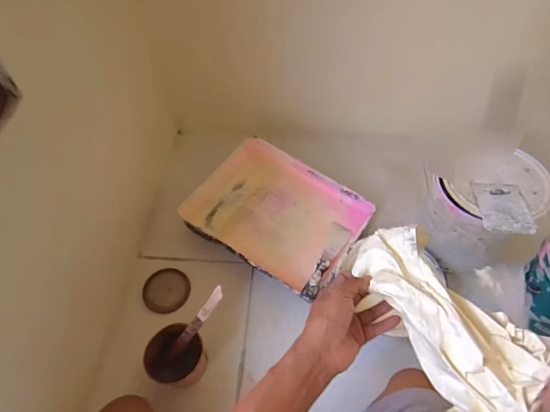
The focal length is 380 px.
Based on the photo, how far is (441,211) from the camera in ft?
2.30

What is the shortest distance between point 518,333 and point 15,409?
2.079 feet

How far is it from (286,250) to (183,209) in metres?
0.25

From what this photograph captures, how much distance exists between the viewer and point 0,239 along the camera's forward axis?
486 mm

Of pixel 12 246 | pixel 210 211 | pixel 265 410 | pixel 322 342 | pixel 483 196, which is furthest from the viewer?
pixel 210 211

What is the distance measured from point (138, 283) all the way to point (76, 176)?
11.70 inches

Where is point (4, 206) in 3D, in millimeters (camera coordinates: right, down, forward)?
(-351, 0, 491)

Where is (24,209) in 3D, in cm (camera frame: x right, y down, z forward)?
(-35.0, 0.5, 53.0)

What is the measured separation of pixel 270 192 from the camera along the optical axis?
925 mm

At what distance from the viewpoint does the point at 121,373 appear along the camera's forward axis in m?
0.76

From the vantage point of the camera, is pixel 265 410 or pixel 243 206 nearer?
pixel 265 410

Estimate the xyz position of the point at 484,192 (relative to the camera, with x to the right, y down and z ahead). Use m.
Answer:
(0.364, -0.024, 0.659)

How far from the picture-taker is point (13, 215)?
20.06 inches

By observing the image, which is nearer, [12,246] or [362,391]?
[12,246]

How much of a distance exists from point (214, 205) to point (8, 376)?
0.53m

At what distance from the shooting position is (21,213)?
525 millimetres

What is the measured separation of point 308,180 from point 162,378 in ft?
1.70

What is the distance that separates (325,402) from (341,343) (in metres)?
0.37

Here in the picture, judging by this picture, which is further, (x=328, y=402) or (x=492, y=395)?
(x=328, y=402)

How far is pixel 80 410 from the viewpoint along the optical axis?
651mm

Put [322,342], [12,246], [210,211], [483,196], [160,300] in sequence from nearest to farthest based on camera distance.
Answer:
[322,342], [12,246], [483,196], [160,300], [210,211]

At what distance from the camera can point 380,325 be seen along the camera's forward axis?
0.43 metres

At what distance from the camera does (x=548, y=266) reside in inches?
24.77
